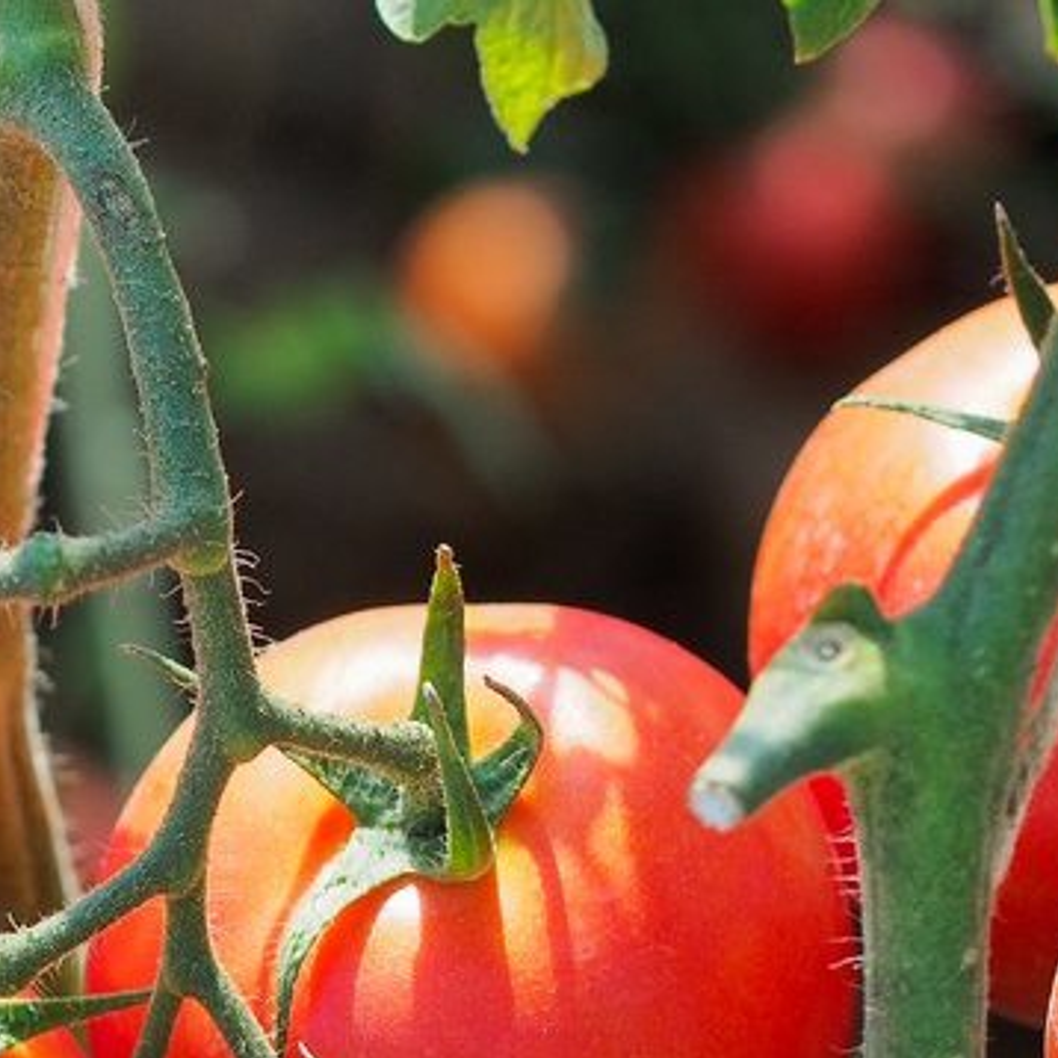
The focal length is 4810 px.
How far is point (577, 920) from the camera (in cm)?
46.0
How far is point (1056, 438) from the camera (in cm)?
40.6
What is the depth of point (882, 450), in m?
0.482
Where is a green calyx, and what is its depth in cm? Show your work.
Pixel: (412, 802)
Opposite edges: (285, 1041), (456, 562)
Size in pixels = sqrt((456 - 285)^2 + (1041 - 562)^2) = 509 px
Actual size ≈ 4.9 cm
Depth = focal length * actual size / size in pixels = 4810 * 4.9 / 509 = 46.3 cm
